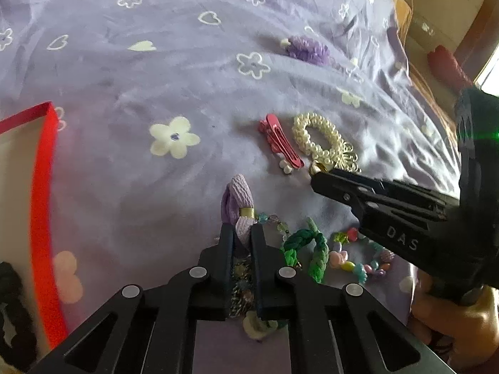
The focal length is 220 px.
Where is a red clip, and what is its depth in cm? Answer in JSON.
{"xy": [279, 145], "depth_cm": 19.3}
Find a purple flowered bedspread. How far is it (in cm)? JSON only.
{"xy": [153, 45], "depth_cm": 23.0}
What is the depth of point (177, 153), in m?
0.172
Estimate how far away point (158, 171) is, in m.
0.161
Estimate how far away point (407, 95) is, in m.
0.487
